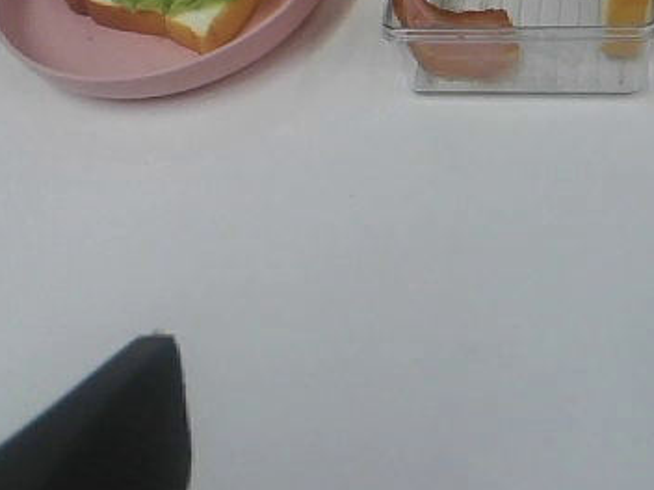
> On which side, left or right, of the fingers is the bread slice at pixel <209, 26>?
Left, I think.
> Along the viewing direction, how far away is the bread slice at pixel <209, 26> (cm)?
Depth: 50.6 centimeters.
